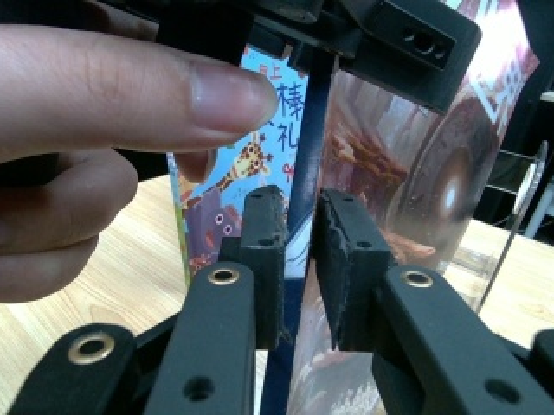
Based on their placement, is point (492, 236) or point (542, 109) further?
point (542, 109)

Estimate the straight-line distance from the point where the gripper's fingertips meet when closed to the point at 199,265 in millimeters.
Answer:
231

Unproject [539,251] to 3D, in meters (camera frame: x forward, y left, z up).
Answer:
(0.472, -0.326, -0.055)

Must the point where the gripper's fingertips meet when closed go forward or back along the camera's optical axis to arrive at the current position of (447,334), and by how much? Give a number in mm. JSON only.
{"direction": "back", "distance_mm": 49}

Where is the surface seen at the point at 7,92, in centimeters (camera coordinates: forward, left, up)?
(5.9, 4.3, 1.8)

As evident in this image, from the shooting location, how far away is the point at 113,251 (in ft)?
1.219

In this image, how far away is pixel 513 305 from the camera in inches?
14.41

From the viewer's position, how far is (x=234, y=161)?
0.330m

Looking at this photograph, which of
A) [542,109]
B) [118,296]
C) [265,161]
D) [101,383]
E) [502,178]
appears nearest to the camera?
[101,383]

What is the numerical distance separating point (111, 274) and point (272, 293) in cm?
29.8

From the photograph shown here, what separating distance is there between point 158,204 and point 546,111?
5.363 feet

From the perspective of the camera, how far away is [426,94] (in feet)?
0.340

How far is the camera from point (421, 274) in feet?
0.269

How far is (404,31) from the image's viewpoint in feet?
0.303

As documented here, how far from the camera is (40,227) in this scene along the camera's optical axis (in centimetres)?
9.5

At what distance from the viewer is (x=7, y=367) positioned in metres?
0.242

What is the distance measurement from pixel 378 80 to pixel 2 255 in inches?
4.13

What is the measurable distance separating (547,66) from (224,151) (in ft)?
4.888

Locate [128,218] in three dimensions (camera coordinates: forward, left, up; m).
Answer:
(0.433, 0.172, -0.013)

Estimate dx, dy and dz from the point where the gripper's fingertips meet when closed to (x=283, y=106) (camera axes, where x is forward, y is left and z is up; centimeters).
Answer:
(24.9, 0.0, 10.6)

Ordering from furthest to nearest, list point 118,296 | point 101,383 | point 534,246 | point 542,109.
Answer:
point 542,109 → point 534,246 → point 118,296 → point 101,383

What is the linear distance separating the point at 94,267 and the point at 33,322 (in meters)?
0.076

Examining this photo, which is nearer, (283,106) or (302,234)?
(302,234)

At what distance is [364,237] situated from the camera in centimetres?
9.0

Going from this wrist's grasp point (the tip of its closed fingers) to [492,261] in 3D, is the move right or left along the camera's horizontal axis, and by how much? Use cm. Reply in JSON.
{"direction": "right", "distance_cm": 23.5}

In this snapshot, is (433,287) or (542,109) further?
(542,109)
